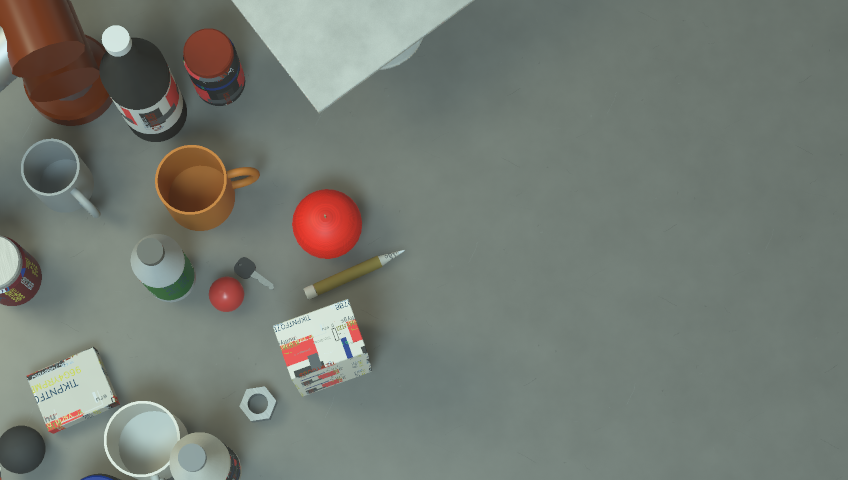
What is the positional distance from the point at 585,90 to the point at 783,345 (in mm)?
396

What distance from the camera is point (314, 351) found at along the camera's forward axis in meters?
2.033

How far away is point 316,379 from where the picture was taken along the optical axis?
6.884ft

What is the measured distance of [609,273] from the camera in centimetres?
222.5

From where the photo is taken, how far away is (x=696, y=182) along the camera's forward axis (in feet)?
7.372

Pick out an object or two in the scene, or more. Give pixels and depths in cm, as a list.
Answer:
- key (250, 271): 222.3 cm
- jar (214, 67): 214.2 cm

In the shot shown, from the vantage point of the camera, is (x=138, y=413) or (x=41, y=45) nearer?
(x=41, y=45)

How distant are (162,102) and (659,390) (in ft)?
2.243

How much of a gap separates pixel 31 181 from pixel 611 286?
713 mm

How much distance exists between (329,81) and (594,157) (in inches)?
14.12

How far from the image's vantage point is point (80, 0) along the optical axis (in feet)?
7.533

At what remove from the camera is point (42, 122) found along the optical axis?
2.265 m

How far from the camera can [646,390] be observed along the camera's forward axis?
7.207ft

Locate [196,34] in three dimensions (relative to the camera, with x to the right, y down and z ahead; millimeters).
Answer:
(-268, -242, 2150)

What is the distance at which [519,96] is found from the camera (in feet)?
7.446

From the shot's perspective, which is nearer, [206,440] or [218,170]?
[206,440]

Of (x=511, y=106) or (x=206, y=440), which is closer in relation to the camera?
(x=206, y=440)

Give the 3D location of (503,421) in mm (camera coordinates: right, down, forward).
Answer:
(95, 218, 2190)
